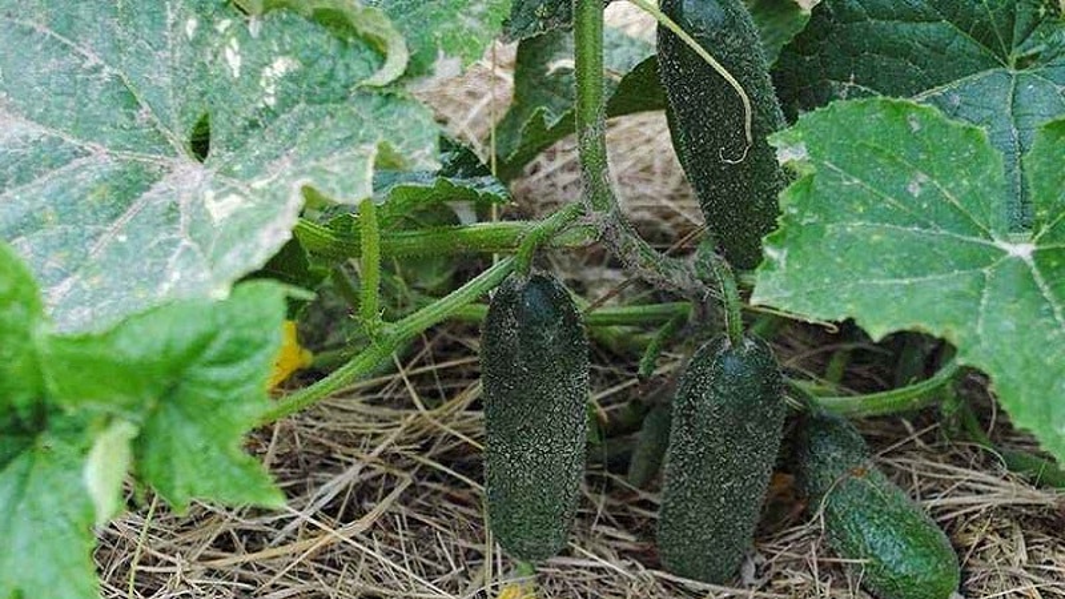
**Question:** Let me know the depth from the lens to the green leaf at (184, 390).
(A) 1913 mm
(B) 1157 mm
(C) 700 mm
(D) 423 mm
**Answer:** (C)

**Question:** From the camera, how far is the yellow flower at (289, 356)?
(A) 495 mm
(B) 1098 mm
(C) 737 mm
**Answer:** (B)

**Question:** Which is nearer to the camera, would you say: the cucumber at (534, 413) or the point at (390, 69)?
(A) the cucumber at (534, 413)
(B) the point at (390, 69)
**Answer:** (B)

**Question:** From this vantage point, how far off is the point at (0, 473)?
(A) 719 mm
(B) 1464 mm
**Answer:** (A)

